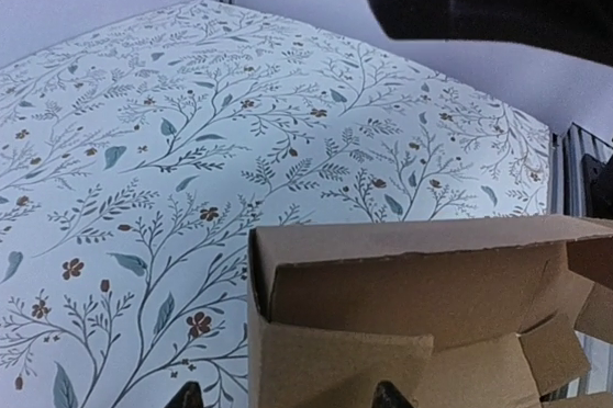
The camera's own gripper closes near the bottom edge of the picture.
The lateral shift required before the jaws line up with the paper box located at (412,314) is 6 cm to the right.
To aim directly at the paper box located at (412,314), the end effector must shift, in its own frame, down.
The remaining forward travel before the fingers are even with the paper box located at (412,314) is 8 cm.
